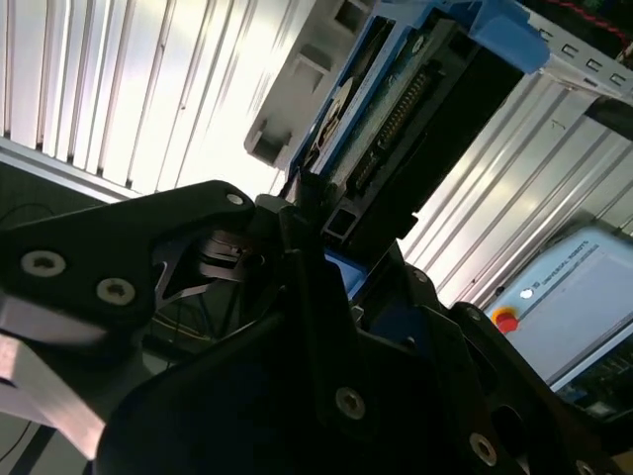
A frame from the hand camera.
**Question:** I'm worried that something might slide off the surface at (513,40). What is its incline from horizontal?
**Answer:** about 9°

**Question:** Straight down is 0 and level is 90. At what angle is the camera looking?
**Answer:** about 33°

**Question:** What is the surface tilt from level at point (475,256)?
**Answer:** about 0°

